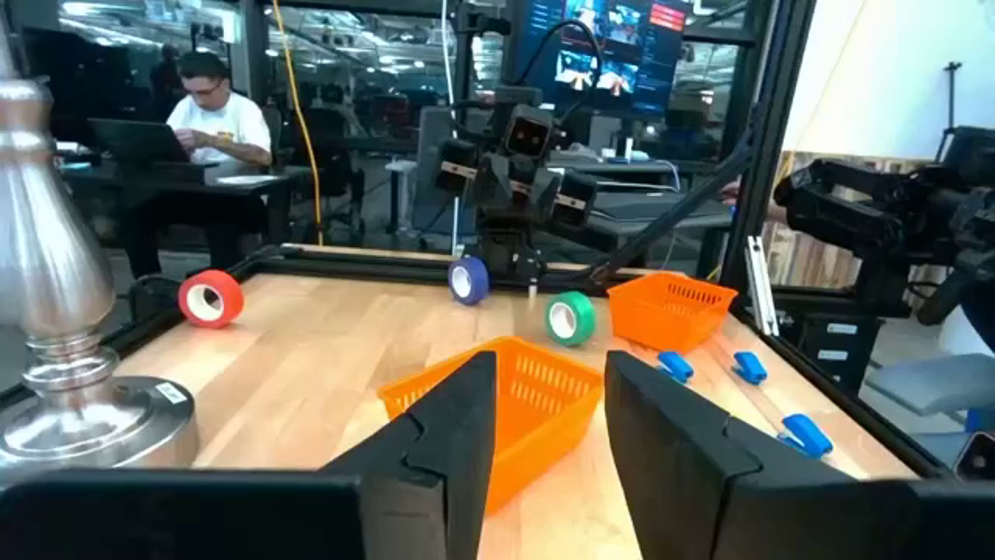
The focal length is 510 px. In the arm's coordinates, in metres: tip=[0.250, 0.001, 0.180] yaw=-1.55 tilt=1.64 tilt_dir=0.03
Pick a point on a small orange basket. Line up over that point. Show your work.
Small orange basket: at (551, 389)
Where the gripper would land: below the image
Error right in the image ≈ 0.046 m
Error up in the image ≈ 0.292 m
Image right, in the arm's axes = (cos(yaw), sin(yaw)) = (cos(-1.55), sin(-1.55)) = (0.021, -1.000)
Image up, in the arm's axes = (-sin(yaw), cos(yaw)) = (1.000, 0.021)
Move = error right × image right + error up × image up = 0.046 × (0.021, -1.000) + 0.292 × (1.000, 0.021) = (0.293, -0.040) m
Target = tip + move = (0.250, 0.001) + (0.293, -0.040) = (0.543, -0.039) m
Length of the move = √(0.293² + (-0.040)²) = 0.296 m
Lined up already (within 0.02 m)? 0.296 ≥ 0.02, so no
